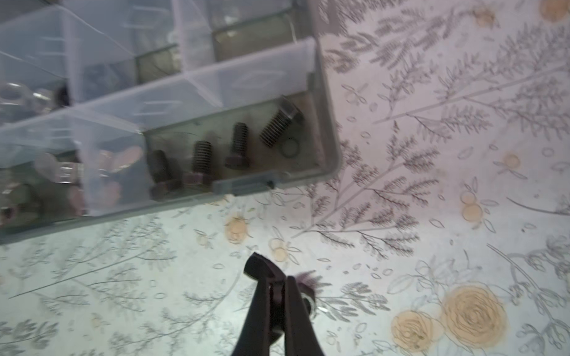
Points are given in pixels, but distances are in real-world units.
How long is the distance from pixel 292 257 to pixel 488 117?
0.17 metres

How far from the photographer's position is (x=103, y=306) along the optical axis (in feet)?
0.58

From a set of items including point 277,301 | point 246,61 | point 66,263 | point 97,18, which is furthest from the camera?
point 66,263

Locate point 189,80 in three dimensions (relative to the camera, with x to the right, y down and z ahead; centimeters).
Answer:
(-5.5, -5.2, 11.4)

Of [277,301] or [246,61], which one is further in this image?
[246,61]

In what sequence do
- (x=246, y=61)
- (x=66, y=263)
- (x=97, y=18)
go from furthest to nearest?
1. (x=66, y=263)
2. (x=97, y=18)
3. (x=246, y=61)

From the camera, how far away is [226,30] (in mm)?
169

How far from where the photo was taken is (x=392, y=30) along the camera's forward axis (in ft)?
0.52

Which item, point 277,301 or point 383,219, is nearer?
point 277,301

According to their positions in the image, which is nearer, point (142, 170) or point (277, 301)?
point (277, 301)

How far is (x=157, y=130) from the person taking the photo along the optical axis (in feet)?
0.57

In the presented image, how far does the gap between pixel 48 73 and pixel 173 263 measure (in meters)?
0.19

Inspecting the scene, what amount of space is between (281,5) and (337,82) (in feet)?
0.24

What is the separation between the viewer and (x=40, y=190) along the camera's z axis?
0.18 m

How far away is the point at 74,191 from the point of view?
0.17m

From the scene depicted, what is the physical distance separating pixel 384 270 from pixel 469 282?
0.06 metres

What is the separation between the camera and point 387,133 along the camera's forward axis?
157 millimetres

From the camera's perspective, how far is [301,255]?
6.33 inches

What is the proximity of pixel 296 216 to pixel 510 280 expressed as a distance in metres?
0.15

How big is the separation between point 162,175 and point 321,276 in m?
0.14

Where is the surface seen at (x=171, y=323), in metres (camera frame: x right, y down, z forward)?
(-0.093, 0.111, 0.170)

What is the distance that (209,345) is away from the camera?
16.6 cm

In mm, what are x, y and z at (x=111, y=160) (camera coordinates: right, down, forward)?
(-137, -13, 159)
